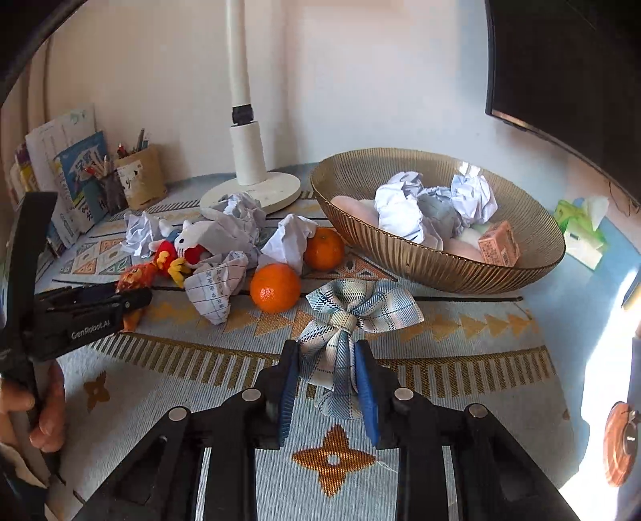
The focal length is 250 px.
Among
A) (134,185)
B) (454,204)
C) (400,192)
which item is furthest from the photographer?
(134,185)

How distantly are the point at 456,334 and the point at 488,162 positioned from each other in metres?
0.392

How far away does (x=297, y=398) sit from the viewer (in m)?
0.142

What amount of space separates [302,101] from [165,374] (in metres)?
0.425

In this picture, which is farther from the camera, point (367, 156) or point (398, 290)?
point (367, 156)

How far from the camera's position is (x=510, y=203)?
0.237 meters

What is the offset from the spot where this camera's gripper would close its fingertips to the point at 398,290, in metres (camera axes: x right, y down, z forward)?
(0.043, -0.032, 0.013)

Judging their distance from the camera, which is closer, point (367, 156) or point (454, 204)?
point (454, 204)

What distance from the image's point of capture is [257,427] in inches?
2.65

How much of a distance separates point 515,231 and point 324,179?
0.233m

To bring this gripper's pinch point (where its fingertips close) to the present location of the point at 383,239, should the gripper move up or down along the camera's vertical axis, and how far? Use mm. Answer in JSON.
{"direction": "up", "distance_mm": 63}

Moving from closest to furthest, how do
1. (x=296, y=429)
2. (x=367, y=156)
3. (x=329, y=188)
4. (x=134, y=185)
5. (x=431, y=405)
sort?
(x=431, y=405) → (x=296, y=429) → (x=329, y=188) → (x=367, y=156) → (x=134, y=185)

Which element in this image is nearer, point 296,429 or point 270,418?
point 270,418

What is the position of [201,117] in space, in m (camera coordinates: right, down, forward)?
(-0.230, -0.314, 0.347)

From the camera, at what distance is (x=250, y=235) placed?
0.215 meters

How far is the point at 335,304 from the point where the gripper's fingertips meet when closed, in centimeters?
2.6

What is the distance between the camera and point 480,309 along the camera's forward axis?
0.187 m

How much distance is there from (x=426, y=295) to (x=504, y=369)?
94 mm

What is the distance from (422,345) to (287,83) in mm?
424

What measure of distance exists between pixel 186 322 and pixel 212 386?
0.069 meters

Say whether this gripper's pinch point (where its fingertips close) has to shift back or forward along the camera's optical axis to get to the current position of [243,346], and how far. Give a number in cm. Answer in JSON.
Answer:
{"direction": "forward", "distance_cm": 4.1}

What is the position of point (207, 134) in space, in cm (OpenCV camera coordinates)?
(-22.2, -28.5, 37.3)

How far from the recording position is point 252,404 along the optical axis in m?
0.071

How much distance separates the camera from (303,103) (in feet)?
1.093

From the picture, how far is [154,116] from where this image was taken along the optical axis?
33.1 centimetres

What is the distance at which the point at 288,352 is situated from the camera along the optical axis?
0.105 meters

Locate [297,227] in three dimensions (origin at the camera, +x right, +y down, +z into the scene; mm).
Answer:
(-20, -43, 187)
